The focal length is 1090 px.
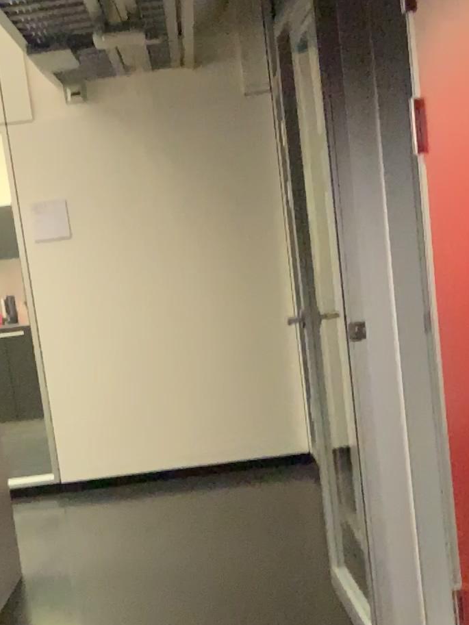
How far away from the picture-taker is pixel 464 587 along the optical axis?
7.70 feet

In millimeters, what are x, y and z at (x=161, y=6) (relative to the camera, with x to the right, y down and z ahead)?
(-279, -1156, 4289)

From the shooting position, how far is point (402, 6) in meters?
2.56

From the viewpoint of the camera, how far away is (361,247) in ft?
10.3

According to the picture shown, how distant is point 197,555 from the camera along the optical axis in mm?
4749

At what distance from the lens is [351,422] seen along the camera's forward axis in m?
3.30

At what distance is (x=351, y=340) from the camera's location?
3227mm

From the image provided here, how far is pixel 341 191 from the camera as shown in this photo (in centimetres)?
317

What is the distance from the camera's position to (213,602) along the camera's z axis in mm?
4115

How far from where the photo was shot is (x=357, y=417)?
3.25m
